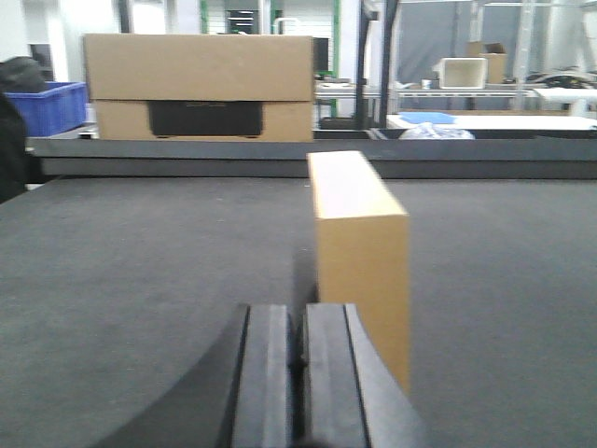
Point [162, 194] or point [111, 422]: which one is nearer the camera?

point [111, 422]

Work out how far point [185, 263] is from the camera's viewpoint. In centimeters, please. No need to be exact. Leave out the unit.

58

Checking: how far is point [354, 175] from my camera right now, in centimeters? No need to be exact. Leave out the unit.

37

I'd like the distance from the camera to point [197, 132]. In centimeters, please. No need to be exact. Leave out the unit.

100

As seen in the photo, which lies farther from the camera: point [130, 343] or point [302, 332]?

point [130, 343]

